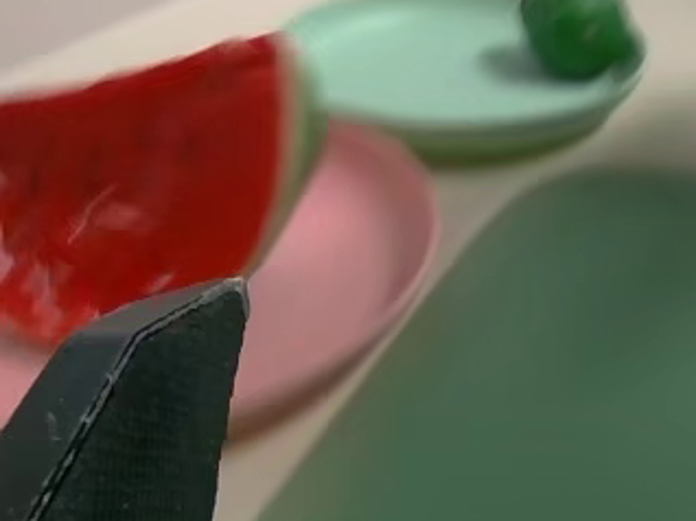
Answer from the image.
Question: Which sits in front relative to the camera, the spot at (187, 184) or the spot at (508, 158)?
Answer: The nearer one is the spot at (187, 184).

Question: How far back is the spot at (443, 195) relative to the spot at (209, 504), as seen by the camera?
Answer: Depth difference is 10.3 inches.

Question: In terms of depth, which comes first from the camera: the spot at (386, 412) or the spot at (567, 44)?
Answer: It's the spot at (386, 412).

